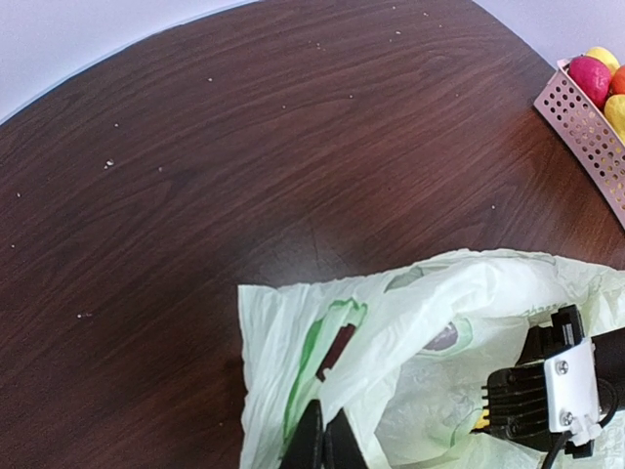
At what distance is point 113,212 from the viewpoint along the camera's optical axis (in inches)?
9.56

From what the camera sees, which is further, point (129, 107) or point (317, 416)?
point (129, 107)

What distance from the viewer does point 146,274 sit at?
0.757ft

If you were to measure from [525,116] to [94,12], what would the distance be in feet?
1.927

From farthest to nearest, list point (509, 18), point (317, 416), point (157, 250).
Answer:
point (509, 18)
point (157, 250)
point (317, 416)

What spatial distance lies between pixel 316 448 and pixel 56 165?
1.123 ft

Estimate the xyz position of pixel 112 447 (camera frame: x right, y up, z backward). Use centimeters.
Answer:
(-15.4, -15.1, -17.8)

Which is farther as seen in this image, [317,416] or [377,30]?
[377,30]

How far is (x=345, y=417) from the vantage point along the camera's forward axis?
0.080 metres

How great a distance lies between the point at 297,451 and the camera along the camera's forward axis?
0.212ft

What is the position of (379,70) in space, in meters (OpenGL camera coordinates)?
(0.071, 0.210, -0.357)

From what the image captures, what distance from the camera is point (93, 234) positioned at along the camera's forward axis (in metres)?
0.233

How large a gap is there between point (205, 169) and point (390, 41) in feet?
1.024

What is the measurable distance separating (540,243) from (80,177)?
18.62 inches

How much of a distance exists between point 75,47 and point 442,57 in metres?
0.495

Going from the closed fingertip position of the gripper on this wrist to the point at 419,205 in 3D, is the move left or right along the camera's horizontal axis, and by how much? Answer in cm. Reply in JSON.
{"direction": "right", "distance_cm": 9.0}

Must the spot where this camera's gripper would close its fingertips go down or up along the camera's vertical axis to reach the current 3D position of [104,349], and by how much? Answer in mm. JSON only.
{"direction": "down", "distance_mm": 26}

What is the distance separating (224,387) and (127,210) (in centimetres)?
16.5

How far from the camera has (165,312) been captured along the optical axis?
0.223 meters

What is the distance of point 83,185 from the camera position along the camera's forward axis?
0.246 metres

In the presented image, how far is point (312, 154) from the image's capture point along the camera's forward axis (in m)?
0.294

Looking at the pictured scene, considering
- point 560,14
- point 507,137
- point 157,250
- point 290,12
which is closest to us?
point 157,250

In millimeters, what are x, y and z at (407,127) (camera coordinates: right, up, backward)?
(93, 124, -328)

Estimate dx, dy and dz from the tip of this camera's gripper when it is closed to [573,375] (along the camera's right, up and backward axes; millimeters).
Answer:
(114, -7, -18)

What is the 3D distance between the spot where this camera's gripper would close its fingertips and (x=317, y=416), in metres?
0.015

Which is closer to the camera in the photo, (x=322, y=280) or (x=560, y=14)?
(x=322, y=280)

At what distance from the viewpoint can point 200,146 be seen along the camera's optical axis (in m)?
0.279
